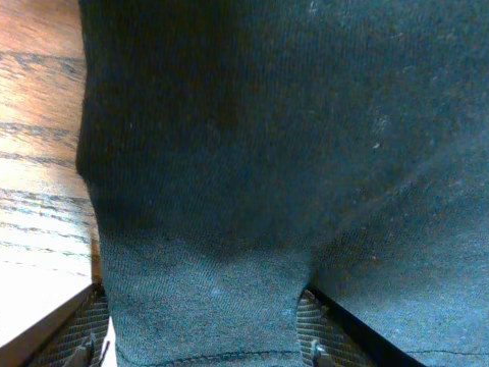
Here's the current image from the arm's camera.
1. From the jaws, how far left or right is the garment at (303,156) in mm?
The horizontal offset in the image from the tool tip to the garment at (303,156) is 22mm to the right.
2. the depth at the garment at (303,156) in mm?
In camera coordinates, the garment at (303,156) has a depth of 73mm.
3. Please tell me if, in the camera image, the end effector must shift up or down to be aimed at the garment at (303,156).
From the wrist cam's viewpoint, getting the tool on the garment at (303,156) means going up.
